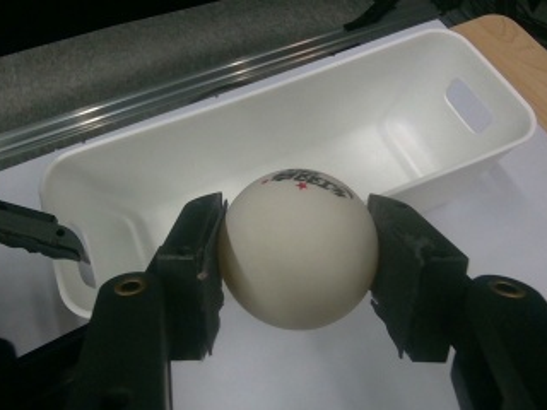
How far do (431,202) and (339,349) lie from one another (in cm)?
12.1

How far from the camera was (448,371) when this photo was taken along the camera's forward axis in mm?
248

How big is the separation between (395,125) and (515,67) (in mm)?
179

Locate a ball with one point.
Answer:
(298, 257)

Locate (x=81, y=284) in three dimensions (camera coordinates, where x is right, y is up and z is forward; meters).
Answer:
(-0.102, -0.042, 0.191)

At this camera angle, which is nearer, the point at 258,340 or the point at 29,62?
the point at 258,340

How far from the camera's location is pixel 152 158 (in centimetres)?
23.5

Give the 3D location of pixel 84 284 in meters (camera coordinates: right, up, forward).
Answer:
(-0.102, -0.043, 0.194)

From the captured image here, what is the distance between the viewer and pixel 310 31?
4.249 feet

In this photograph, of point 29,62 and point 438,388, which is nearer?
point 438,388

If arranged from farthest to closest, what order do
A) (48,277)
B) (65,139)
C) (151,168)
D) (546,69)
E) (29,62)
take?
(29,62)
(65,139)
(546,69)
(48,277)
(151,168)

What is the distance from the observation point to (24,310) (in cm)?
26.0

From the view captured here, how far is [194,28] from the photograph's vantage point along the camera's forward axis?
4.256ft

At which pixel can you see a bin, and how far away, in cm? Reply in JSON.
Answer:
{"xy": [306, 128], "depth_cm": 28.9}

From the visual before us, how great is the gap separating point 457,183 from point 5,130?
132.5cm

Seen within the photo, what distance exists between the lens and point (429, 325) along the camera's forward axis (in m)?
0.07

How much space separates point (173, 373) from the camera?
0.24 metres

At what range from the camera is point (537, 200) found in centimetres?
30.4

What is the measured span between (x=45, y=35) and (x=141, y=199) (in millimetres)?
1086
